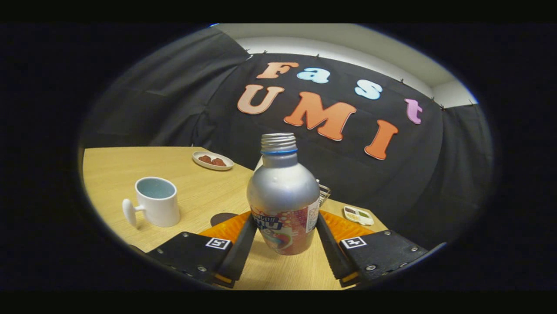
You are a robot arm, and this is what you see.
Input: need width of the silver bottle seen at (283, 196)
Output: Approx. 6.1 cm
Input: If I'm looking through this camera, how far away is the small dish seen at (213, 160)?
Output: Approx. 63.5 cm
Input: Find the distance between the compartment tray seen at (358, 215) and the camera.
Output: Approx. 58.2 cm
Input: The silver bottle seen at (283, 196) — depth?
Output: Approx. 10.1 cm
